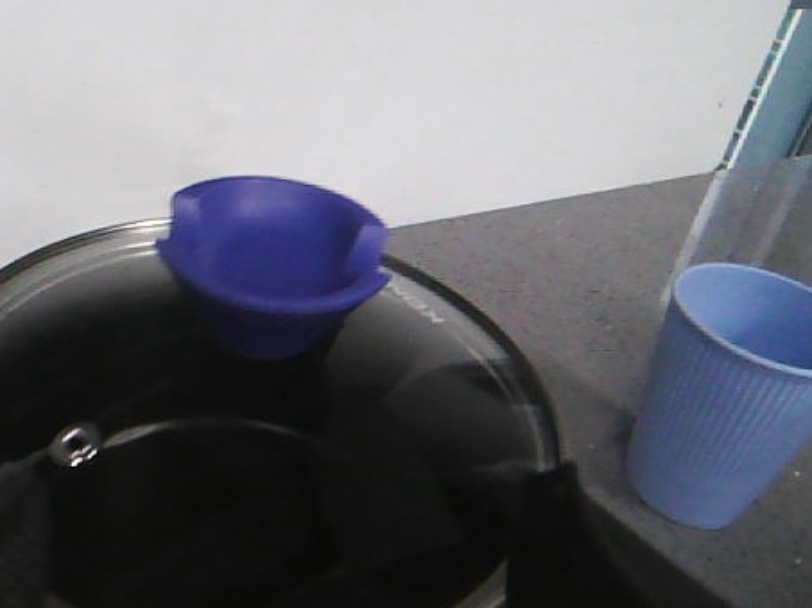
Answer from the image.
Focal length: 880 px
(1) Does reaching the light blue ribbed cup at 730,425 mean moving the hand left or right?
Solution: right
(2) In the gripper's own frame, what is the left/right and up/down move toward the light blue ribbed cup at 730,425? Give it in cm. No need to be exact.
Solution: 19 cm right; 12 cm down
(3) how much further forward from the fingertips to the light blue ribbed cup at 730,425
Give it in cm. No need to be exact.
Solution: 23 cm
